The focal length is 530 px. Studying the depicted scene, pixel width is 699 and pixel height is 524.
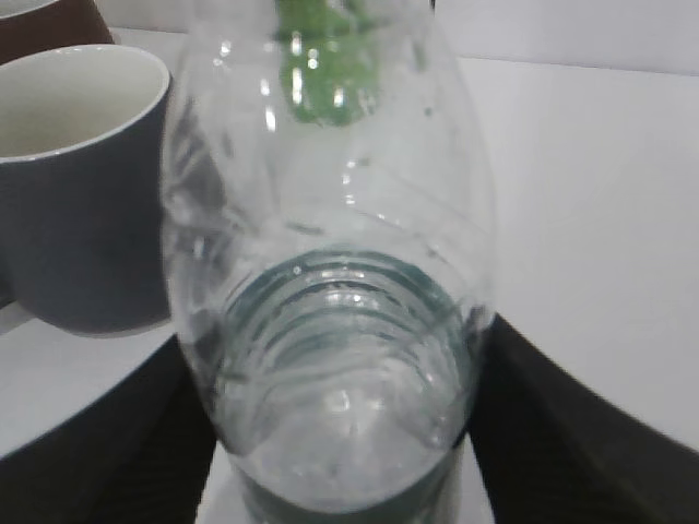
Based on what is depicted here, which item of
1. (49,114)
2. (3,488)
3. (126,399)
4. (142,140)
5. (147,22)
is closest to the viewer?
(3,488)

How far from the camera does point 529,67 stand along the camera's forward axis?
0.36m

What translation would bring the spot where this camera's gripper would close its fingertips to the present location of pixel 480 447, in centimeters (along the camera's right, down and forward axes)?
(2.7, 1.6, -1.2)

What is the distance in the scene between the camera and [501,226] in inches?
9.33

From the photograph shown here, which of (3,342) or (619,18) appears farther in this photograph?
(619,18)

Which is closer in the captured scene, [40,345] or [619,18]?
[40,345]

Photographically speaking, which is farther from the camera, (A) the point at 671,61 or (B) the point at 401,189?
(A) the point at 671,61

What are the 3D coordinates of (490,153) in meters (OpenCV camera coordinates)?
(0.073, -0.047, 0.283)

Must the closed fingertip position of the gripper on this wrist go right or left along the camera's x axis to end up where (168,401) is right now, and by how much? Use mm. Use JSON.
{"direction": "left", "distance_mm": 28}

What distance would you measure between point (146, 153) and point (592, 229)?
0.18 meters

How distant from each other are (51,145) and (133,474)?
0.606 ft

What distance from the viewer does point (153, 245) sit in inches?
7.85

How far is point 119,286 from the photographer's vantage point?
0.20 metres

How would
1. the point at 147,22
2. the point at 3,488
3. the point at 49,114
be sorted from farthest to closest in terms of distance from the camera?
the point at 147,22 > the point at 49,114 > the point at 3,488

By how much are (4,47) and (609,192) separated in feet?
0.94

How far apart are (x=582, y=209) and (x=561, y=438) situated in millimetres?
190

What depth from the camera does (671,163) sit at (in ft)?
0.88

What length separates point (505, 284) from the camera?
0.21m

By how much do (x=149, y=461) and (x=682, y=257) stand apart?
216 mm

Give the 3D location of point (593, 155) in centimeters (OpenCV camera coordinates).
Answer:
(12.3, -4.4, 27.5)

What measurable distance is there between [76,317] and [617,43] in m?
0.37

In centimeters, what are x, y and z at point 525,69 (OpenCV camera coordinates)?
(11.5, -11.4, 35.6)

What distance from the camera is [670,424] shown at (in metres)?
0.17

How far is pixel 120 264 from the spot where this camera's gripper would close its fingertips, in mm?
108

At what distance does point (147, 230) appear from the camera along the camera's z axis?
19.2cm

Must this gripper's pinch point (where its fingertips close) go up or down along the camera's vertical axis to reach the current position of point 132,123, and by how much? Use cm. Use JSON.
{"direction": "up", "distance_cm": 6.2}

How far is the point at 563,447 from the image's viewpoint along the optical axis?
73 mm
